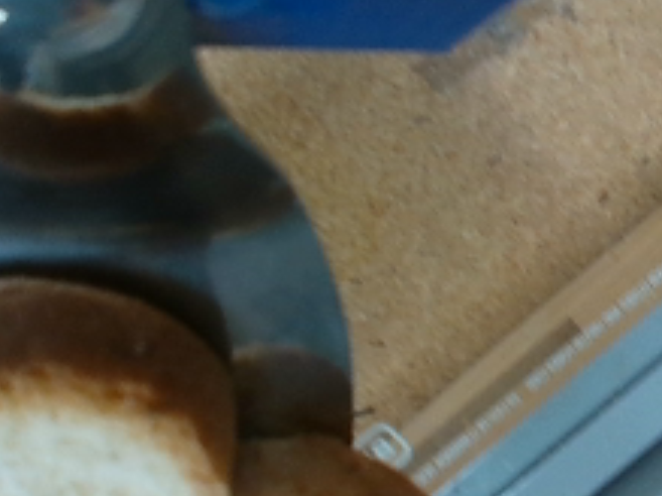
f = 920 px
Is the surface at [385, 334] more distant from the camera than 40 cm?
nope
Tell me how far into the scene the surface at [373, 134] sits, measured from the camera. Tell me briefly.
25.2 cm from the camera.
Give the depth of the surface at [554, 294] relative to the camera. Tell me briefly.
Looks like 27.5 cm.
What's the depth of the surface at [506, 55] in this frame? Tell me briefly.
Close to 25.0 cm.
From this vantage point, how far off is the surface at [464, 261]? Tell me briefly.
Estimated at 26.8 cm.
